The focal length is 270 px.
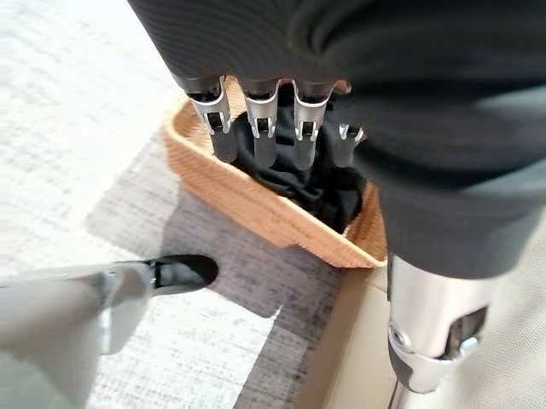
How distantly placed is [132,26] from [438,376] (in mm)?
786

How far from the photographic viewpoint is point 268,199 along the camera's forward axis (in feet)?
1.21

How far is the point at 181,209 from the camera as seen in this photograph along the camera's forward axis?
527mm

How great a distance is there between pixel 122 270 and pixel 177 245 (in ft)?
0.69

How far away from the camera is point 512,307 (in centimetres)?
32.5

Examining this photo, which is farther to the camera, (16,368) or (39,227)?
(39,227)

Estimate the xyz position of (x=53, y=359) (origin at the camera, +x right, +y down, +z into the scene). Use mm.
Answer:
(-111, 69, 130)

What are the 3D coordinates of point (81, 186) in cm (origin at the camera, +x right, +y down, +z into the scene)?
(-35.4, -6.1, 47.7)

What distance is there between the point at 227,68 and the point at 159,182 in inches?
19.34

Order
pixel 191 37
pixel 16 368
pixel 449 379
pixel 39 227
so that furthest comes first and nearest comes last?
1. pixel 39 227
2. pixel 449 379
3. pixel 16 368
4. pixel 191 37

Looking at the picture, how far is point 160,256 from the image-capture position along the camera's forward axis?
0.50m

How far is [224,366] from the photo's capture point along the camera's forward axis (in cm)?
49.2

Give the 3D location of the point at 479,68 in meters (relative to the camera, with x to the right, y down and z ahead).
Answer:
(0.033, -0.025, 0.043)

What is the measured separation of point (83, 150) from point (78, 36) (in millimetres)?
258

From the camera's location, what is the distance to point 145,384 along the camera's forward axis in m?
0.45

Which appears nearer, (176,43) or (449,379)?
(176,43)

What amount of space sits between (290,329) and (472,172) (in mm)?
553

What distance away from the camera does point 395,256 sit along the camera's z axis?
66 mm

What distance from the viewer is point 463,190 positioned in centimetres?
4.7

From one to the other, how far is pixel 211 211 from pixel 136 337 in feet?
0.86

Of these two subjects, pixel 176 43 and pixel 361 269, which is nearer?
pixel 176 43

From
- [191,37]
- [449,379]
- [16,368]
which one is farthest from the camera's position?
[449,379]

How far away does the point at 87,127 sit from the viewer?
503mm
